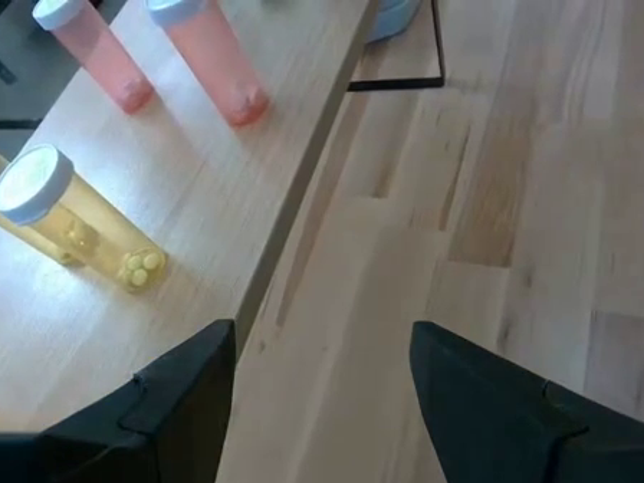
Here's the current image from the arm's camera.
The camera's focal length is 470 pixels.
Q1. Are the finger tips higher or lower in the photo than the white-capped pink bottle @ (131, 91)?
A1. lower

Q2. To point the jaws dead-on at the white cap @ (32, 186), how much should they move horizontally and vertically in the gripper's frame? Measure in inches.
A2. left by 3.5 inches, up by 1.2 inches

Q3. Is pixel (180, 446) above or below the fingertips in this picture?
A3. below

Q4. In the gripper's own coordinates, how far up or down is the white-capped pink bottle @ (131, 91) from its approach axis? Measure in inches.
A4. up by 2.2 inches

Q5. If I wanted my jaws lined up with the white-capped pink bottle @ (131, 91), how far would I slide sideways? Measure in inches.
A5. left by 3.7 inches

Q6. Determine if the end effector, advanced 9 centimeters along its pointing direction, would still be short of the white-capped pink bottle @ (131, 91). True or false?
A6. true

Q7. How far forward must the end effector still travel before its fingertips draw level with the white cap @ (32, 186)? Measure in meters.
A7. 0.042 meters

